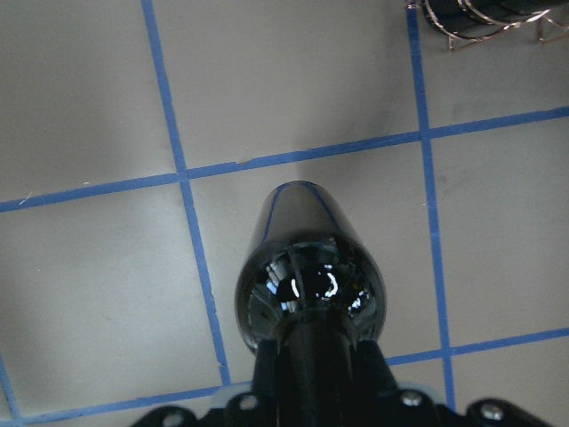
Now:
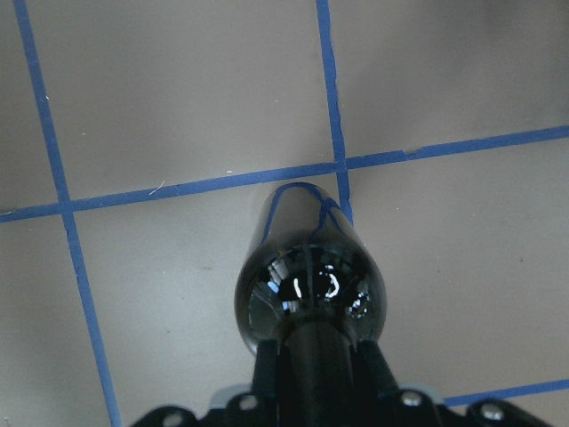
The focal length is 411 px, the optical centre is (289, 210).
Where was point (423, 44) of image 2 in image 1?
[246, 69]
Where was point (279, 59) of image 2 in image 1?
[121, 85]
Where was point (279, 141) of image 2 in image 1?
[127, 156]
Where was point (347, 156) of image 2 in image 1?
[187, 167]
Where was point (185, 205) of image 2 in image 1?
[51, 213]
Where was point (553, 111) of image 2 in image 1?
[365, 125]
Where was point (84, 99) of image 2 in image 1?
out of view
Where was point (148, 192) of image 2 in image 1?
[18, 202]
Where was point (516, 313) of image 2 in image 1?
hidden
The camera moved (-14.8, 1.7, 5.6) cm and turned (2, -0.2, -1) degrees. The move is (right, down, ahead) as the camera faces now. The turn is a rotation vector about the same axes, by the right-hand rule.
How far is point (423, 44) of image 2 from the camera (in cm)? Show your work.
Match in image 1: (246, 69)
Lens distortion: small
Without the rotation = (246, 69) rotated by (-2, 0.2, 1) degrees = (250, 84)
Shift in x = 250 - 423 = -173 px
Pixels from centre = 250 - 289 = -39 px
Depth = (focal length * move right - pixels from centre * move ahead) / shift = (411 * (-14.8) - (-39) * 5.6) / (-173) = (-6082.8 - (-218.4)) / (-173) = -5864.4 / (-173) = 33.9 cm
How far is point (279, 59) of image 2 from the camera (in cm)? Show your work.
Match in image 1: (121, 85)
Lens distortion: small
Without the rotation = (121, 85) rotated by (-2, 0.2, 1) degrees = (126, 98)
Shift in x = 126 - 279 = -153 px
Pixels from centre = 126 - 289 = -163 px
Depth = (focal length * move right - pixels from centre * move ahead) / shift = (411 * (-14.8) - (-163) * 5.6) / (-153) = (-6082.8 - (-912.8)) / (-153) = -5170 / (-153) = 33.8 cm
